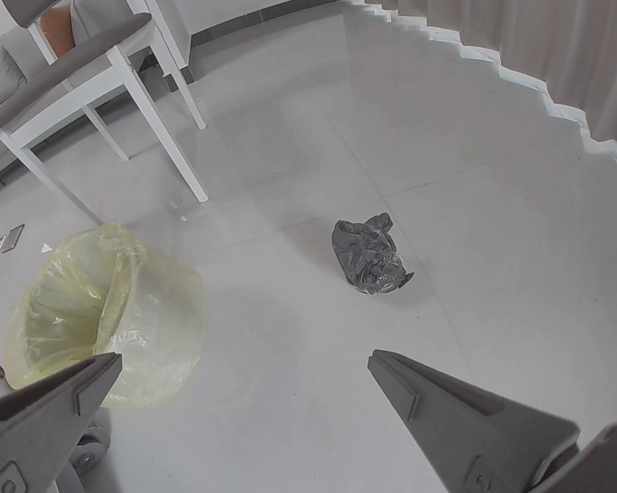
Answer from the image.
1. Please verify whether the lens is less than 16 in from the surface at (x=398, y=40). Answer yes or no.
No
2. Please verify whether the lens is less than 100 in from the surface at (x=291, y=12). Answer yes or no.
Yes
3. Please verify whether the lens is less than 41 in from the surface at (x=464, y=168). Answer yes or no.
Yes
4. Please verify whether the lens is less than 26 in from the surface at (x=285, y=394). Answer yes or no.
Yes
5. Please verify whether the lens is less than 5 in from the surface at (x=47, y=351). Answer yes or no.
No
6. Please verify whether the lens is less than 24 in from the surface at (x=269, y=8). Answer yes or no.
No
